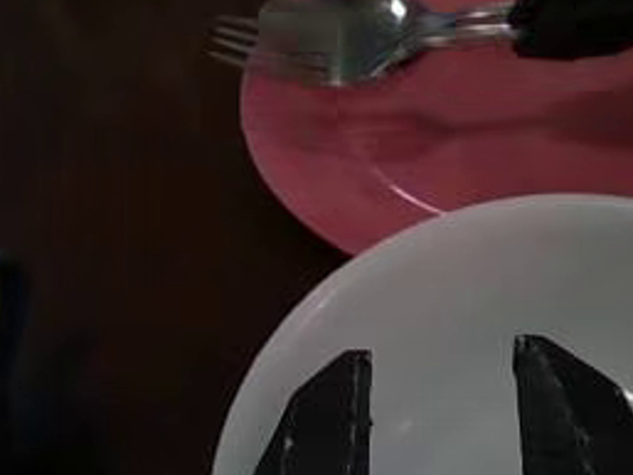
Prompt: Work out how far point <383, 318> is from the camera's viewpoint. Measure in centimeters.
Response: ~26.7 centimeters.

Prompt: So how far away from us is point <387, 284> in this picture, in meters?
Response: ~0.266 meters.

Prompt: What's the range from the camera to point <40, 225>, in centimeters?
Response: ~37.4 centimeters.

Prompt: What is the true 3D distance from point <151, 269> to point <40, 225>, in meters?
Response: ~0.056 meters.

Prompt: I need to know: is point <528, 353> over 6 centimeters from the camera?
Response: Yes.

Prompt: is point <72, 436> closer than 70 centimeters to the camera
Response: Yes.

